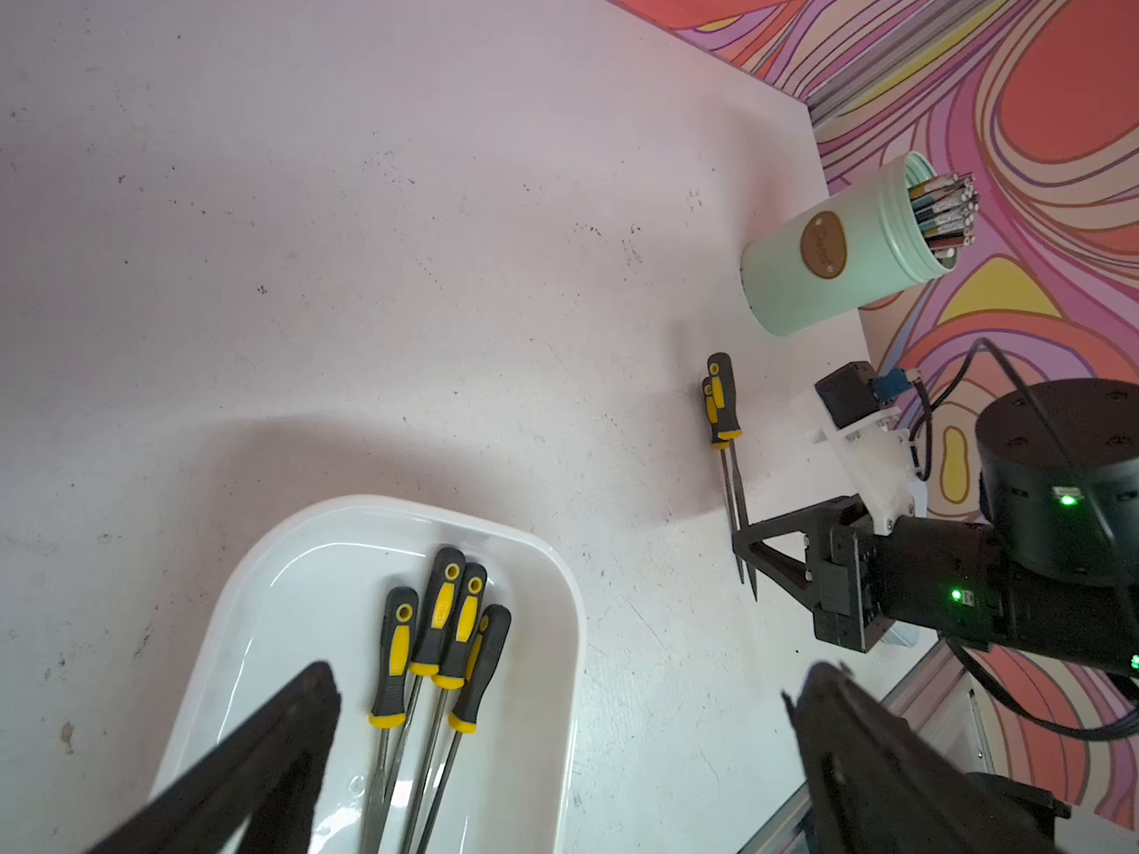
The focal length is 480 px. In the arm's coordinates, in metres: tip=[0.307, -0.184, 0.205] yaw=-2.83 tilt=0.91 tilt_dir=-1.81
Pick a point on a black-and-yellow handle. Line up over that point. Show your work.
Black-and-yellow handle: at (400, 606)
Where the gripper would land: (360, 611)
Error right in the picture ≈ 0.017 m
Error up in the picture ≈ 0.003 m
Picture right, in the arm's axes = (cos(yaw), sin(yaw)) = (cos(-2.83), sin(-2.83)) = (-0.952, -0.307)
Picture up, in the arm's axes = (-sin(yaw), cos(yaw)) = (0.307, -0.952)
Move = error right × picture right + error up × picture up = 0.017 × (-0.952, -0.307) + 0.003 × (0.307, -0.952) = (-0.015, -0.008) m
New position = tip + move = (0.307, -0.184) + (-0.015, -0.008) = (0.292, -0.192) m
Distance to move = √((-0.015)² + (-0.008)²) = 0.017 m
Lined up to begin with (within 0.02 m)? 0.017 < 0.02, so yes
